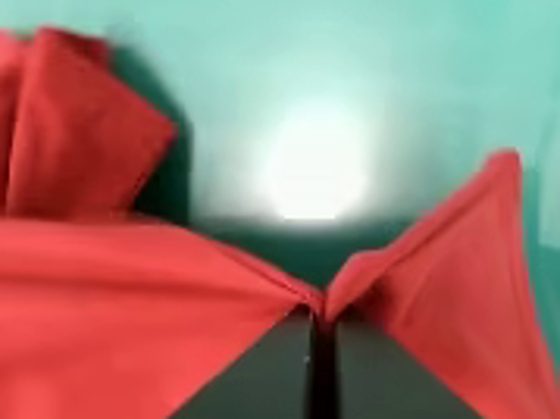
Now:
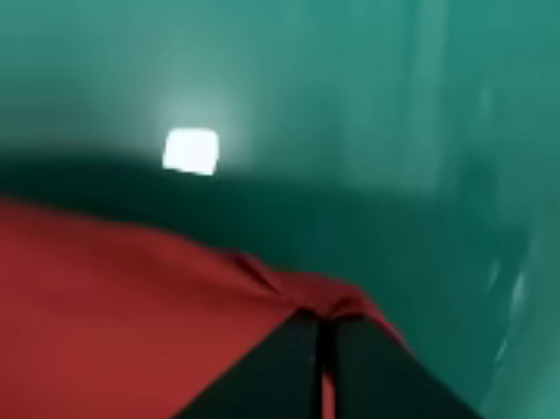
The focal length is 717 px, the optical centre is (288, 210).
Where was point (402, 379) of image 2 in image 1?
on the gripper
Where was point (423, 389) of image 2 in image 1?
on the gripper
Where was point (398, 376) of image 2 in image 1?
on the gripper
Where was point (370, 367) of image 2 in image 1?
on the gripper
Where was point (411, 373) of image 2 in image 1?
on the gripper
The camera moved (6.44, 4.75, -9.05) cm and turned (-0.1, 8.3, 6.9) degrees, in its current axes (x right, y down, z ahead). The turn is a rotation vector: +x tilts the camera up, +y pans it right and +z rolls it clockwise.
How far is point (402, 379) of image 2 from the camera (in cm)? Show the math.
Same point in image 1: it moves with the camera, so can't triangulate
Depth ≈ 12.4 cm
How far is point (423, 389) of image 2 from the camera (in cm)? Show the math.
Same point in image 1: it moves with the camera, so can't triangulate
Depth ≈ 12.0 cm
